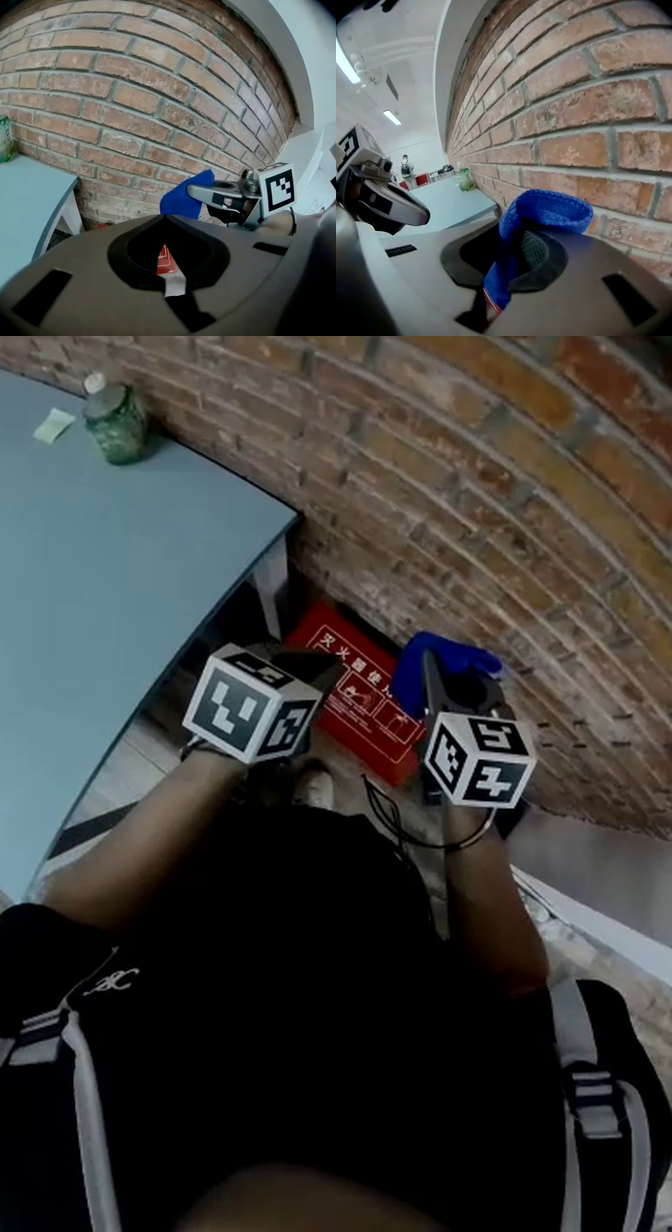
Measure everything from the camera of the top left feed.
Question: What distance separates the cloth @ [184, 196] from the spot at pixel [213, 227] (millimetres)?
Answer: 132 millimeters

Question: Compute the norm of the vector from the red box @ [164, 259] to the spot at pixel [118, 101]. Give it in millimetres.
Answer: 590 millimeters

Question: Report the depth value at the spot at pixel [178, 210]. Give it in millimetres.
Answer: 200 millimeters

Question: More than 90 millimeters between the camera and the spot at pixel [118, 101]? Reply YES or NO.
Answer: YES

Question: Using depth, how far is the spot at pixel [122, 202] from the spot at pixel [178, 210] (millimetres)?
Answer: 262 millimeters

